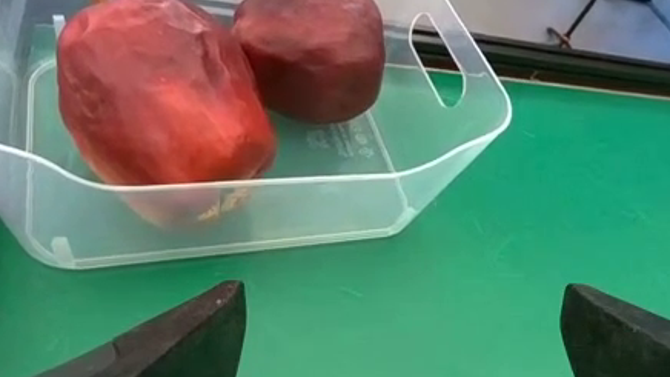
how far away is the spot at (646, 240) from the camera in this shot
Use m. 0.31
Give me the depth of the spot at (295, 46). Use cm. 23
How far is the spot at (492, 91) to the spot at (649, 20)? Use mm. 3741
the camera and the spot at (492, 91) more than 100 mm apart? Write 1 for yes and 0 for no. 1
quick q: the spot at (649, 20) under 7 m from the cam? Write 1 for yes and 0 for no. 1
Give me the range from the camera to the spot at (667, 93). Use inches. 17
